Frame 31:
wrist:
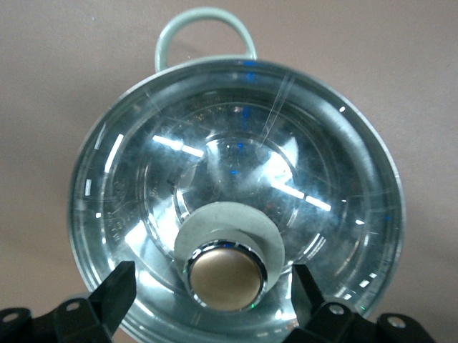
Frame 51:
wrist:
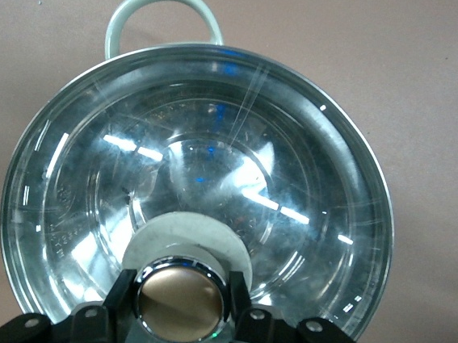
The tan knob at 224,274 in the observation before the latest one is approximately 3.7 centimeters in width.
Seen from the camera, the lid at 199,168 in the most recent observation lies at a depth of 26.3 centimeters.
